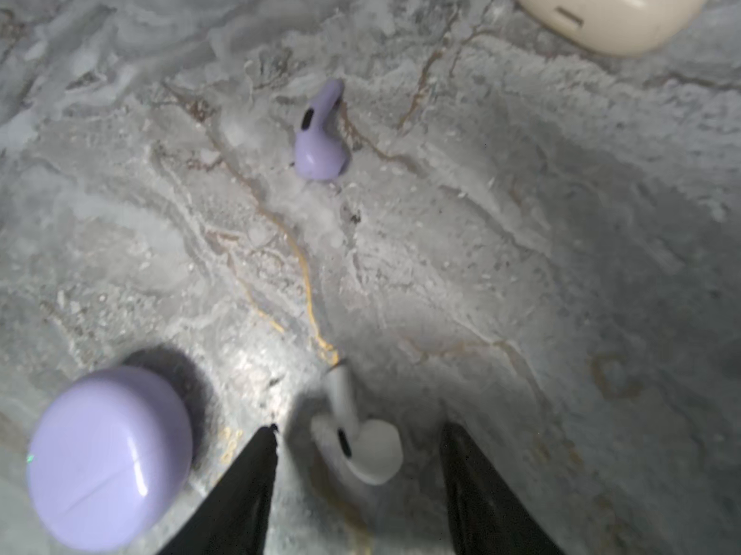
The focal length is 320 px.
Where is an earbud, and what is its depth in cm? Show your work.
Location: (319, 149)
Endpoints: (318, 93), (322, 179)
Apparent span = √((322 − 318)² + (179 − 93)²) = 86 px
Real span ≈ 2.6 cm
Depth = focal length × real span ÷ apparent span = 320 × 2.6 ÷ 86 = 9.7 cm
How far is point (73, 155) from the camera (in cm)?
12.5
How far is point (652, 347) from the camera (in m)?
0.092
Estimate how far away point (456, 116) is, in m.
0.105
